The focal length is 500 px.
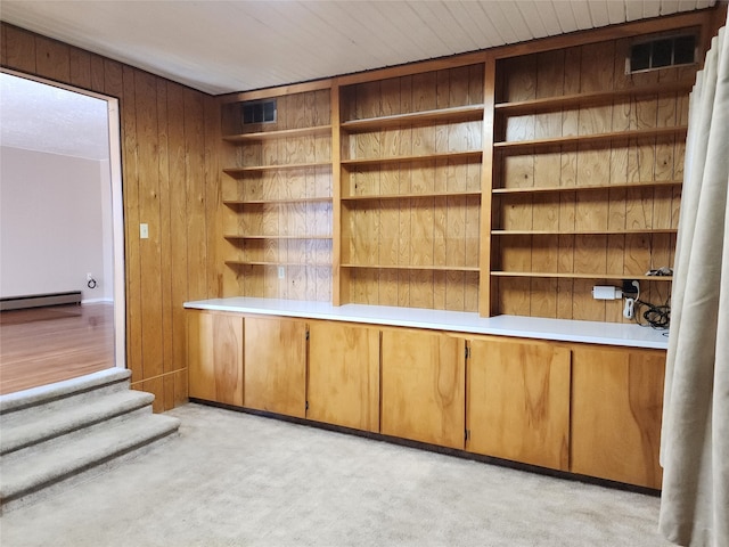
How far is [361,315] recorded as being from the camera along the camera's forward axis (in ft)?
10.9

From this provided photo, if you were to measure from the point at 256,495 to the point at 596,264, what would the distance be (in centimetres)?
237

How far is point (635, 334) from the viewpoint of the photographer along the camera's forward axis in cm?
267

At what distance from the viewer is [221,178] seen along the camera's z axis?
4.22m

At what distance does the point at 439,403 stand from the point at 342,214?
4.99 feet

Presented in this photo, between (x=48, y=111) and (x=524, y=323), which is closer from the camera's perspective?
(x=524, y=323)

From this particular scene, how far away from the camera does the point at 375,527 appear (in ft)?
7.38

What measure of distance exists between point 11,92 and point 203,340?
275 centimetres

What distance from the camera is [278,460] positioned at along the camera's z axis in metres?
2.93

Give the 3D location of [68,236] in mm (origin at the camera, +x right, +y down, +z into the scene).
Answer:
(-4619, -578, 7801)

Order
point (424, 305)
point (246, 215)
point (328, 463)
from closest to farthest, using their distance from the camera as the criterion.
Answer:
point (328, 463) < point (424, 305) < point (246, 215)

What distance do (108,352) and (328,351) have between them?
85.1 inches

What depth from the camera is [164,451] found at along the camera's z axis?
10.0ft

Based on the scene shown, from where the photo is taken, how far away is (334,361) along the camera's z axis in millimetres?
3338

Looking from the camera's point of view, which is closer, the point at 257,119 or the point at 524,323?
the point at 524,323

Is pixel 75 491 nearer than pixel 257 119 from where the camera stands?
Yes

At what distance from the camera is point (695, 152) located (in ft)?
4.26

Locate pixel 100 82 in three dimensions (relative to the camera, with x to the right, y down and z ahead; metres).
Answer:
(-1.73, -1.25, 3.27)

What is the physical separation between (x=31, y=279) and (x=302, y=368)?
5907 mm

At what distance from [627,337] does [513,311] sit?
2.75 ft

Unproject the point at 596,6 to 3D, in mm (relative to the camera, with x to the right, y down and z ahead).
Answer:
(1188, -1369, 2559)

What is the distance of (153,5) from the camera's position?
8.24 ft

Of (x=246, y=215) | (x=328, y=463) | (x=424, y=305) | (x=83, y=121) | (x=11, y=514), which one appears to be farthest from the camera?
(x=83, y=121)
